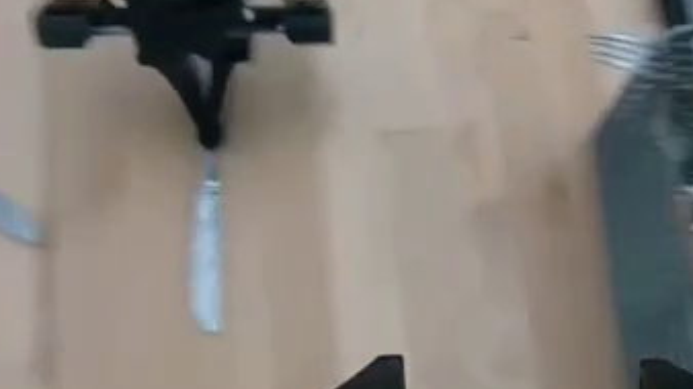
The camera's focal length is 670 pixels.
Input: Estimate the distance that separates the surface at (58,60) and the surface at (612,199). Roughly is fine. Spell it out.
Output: Forty-three centimetres
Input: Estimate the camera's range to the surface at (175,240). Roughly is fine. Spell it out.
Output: Fifty centimetres
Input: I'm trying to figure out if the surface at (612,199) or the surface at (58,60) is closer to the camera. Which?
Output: The surface at (612,199)
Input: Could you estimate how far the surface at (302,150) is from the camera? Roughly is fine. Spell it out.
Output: Fifty-two centimetres
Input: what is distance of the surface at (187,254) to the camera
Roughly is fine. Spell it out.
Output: Forty-nine centimetres
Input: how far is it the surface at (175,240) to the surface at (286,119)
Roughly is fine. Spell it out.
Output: Twelve centimetres
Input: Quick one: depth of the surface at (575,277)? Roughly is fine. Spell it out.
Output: Forty-eight centimetres
